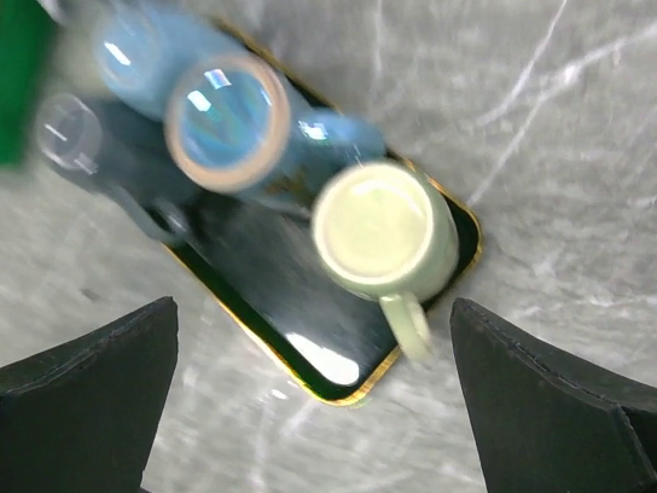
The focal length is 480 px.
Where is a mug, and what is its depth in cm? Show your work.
Position in the image: (384, 232)
Edges: (354, 292), (445, 203)
Size in the image = sqrt((445 - 354)^2 + (292 - 203)^2) = 127 px
True size ≈ 7.5 cm
Depth = focal length * true size / size in the image = 480 * 7.5 / 127 = 28.3 cm
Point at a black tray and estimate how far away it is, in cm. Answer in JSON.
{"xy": [253, 254], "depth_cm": 40.7}
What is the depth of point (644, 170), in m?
0.320
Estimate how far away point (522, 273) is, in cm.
34.1
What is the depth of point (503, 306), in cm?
34.5
